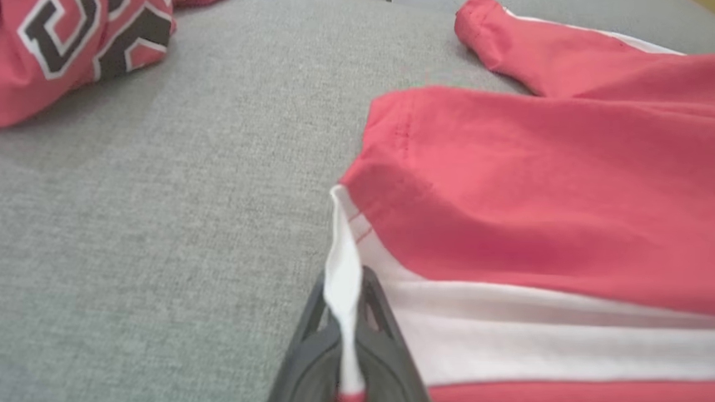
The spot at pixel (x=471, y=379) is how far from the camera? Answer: 95 mm
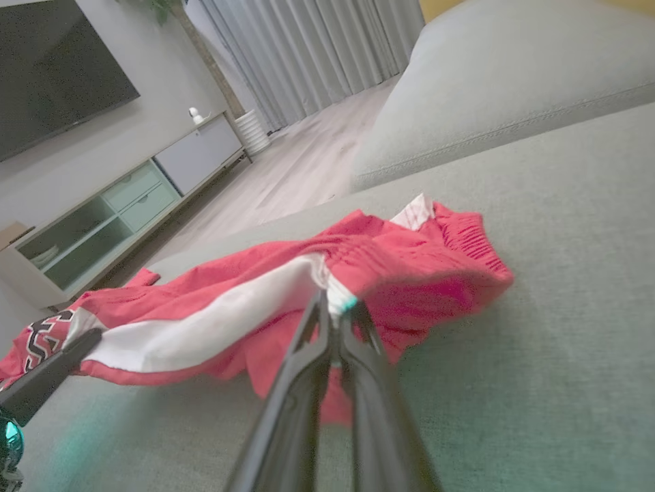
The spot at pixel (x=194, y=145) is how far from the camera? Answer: 2612 mm
